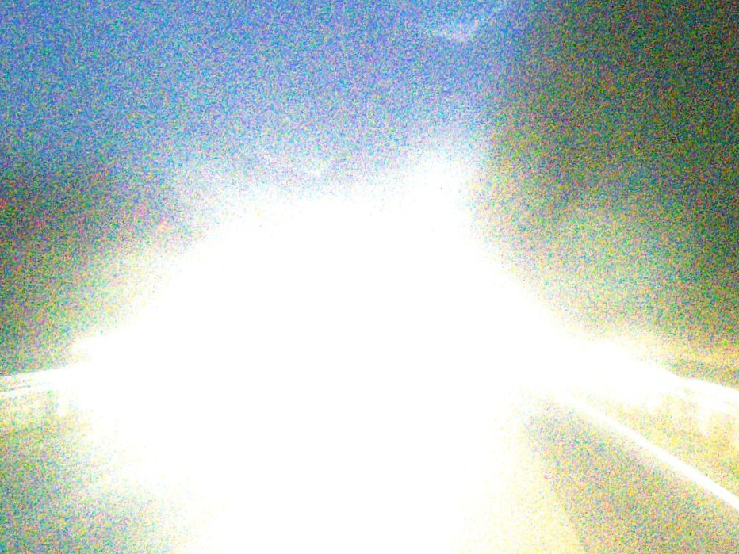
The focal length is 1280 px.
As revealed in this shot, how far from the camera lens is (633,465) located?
42.9ft

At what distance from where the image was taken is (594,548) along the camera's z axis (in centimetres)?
838

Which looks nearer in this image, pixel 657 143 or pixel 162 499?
pixel 162 499

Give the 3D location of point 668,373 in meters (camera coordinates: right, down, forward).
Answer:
(5.93, 1.82, 24.90)

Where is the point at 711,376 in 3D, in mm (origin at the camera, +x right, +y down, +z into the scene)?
(5743, 1594, 21053)

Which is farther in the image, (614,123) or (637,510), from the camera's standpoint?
(614,123)

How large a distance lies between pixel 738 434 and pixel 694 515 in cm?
588

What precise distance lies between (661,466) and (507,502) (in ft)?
10.2

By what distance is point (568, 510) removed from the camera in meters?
10.1

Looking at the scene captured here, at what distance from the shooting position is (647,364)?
27.7 metres

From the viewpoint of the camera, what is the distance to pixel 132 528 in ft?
31.4

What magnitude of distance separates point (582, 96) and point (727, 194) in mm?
5397

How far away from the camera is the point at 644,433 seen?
54.9 ft

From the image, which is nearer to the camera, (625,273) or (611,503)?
(611,503)

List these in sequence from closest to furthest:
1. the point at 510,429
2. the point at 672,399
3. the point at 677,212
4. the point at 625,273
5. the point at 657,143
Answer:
1. the point at 510,429
2. the point at 672,399
3. the point at 657,143
4. the point at 677,212
5. the point at 625,273

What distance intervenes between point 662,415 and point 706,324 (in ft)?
22.0

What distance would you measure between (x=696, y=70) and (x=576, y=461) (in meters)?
17.7

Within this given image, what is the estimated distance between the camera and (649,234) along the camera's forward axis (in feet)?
150

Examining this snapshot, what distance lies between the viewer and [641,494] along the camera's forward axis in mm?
10752

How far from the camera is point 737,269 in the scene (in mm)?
30856

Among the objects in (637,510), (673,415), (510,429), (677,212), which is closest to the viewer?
(637,510)

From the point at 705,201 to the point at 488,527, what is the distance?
2983 centimetres

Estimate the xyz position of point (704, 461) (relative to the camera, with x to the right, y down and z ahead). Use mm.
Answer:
(3584, 1891, 13405)
